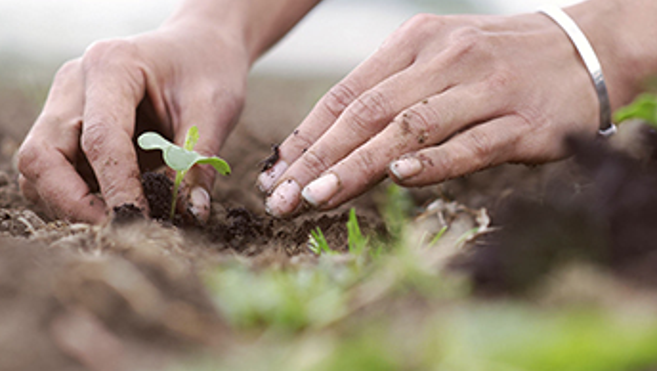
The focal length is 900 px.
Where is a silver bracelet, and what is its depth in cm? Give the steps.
Pixel: (589, 64)
Edge pixels: (560, 8), (614, 132)
Apparent size = √((614 − 560)² + (132 − 8)²) = 135 px
Physical size ≈ 6.4 cm
Distance = focal length × physical size ÷ apparent size = 900 × 6.4 ÷ 135 = 42.7 cm
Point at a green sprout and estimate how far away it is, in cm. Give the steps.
Pixel: (182, 157)
Edge pixels: (138, 136), (226, 174)
Apparent size = √((226 − 138)² + (174 − 136)²) = 96 px
Physical size ≈ 4.0 cm
Distance = focal length × physical size ÷ apparent size = 900 × 4.0 ÷ 96 = 37.5 cm
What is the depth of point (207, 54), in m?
0.48
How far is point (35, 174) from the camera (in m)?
0.42
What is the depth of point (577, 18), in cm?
43.8
